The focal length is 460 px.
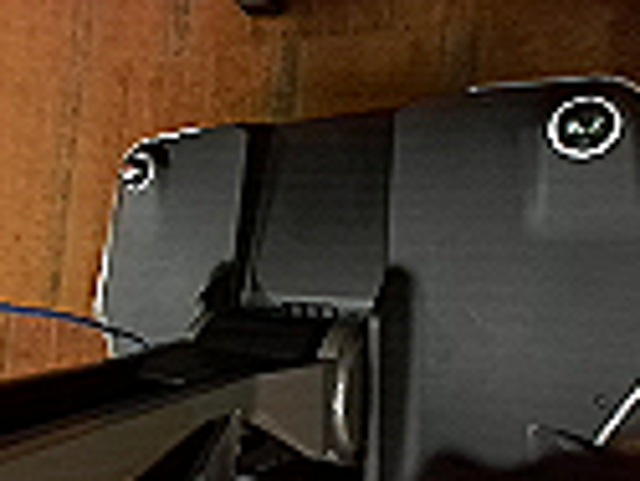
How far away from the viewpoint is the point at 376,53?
2.611 ft

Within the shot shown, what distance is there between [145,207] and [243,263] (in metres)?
0.18

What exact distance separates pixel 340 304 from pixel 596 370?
0.790ft

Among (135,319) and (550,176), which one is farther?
(135,319)

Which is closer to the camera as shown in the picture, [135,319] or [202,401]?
[202,401]

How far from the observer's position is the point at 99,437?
0.20m

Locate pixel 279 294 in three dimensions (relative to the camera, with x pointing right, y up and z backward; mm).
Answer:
(-48, -63, -541)

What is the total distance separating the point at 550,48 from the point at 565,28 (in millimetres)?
33

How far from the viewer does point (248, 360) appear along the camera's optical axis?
1.192 feet

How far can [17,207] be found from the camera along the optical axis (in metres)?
1.20

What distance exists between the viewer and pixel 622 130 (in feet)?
1.27

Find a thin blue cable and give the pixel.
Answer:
(2,309)

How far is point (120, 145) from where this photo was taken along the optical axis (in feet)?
3.45

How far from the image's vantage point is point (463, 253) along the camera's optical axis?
42.7cm

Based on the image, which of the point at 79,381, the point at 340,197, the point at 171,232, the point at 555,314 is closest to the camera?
the point at 79,381

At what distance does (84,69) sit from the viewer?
44.41 inches

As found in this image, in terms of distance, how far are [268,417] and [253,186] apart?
1.052 ft

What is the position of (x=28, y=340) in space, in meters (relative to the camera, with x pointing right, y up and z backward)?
(-0.733, -0.252, -1.153)
